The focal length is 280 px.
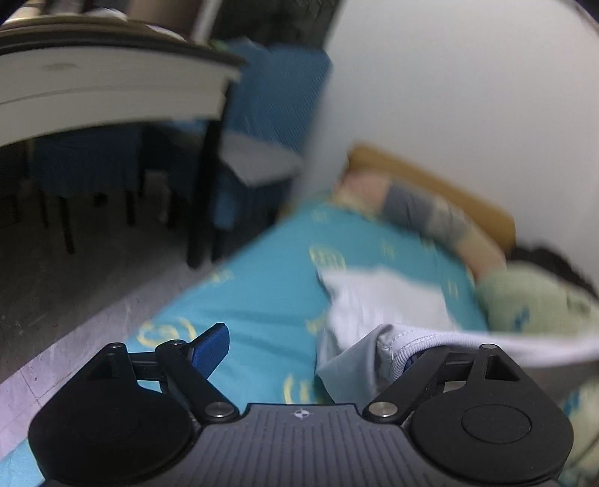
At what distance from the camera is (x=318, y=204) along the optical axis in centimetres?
87.0

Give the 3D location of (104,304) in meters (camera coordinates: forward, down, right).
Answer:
(0.769, 0.143, -0.666)

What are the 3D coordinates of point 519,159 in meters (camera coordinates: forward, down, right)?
(0.943, -0.474, 1.009)

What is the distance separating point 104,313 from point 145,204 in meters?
0.78

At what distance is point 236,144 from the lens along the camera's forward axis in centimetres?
102.6

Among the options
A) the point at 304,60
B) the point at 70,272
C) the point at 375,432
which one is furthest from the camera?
the point at 304,60

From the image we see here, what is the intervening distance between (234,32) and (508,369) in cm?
197.6

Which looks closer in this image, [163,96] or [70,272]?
[163,96]

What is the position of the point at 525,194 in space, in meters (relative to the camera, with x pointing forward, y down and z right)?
(0.991, -0.317, 1.060)

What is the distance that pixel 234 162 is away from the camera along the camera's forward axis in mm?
878

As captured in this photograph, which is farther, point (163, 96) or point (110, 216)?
point (110, 216)

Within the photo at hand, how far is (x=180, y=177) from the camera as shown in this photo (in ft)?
3.44

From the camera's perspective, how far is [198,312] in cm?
38.3

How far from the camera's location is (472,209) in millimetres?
1050

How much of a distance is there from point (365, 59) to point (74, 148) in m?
1.29

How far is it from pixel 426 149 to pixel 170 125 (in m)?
1.22

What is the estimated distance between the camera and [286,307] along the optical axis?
0.44 meters

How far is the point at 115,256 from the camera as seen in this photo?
960 millimetres

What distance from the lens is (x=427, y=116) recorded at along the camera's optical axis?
106.7 centimetres

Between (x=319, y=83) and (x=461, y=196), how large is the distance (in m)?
0.79

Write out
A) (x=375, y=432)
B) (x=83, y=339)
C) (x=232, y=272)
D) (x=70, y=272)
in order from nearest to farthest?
(x=375, y=432)
(x=232, y=272)
(x=83, y=339)
(x=70, y=272)

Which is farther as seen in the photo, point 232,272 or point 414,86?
point 414,86

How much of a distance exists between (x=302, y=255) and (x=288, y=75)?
3.181ft
